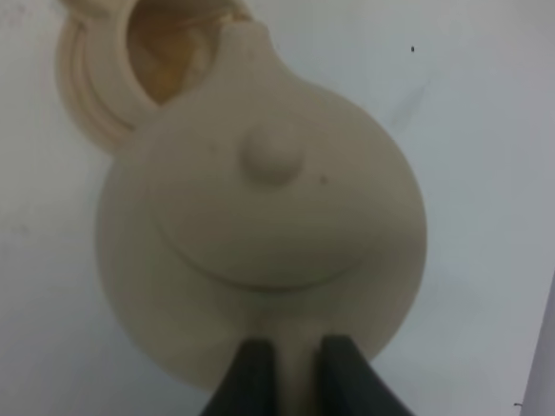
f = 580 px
The depth at the surface at (52, 75) is 0.22 m.
The distance of the surface at (52, 75) from the surface at (515, 177) is about 0.32 m.
From the lens, the surface at (69, 413) is about 0.24 m away.
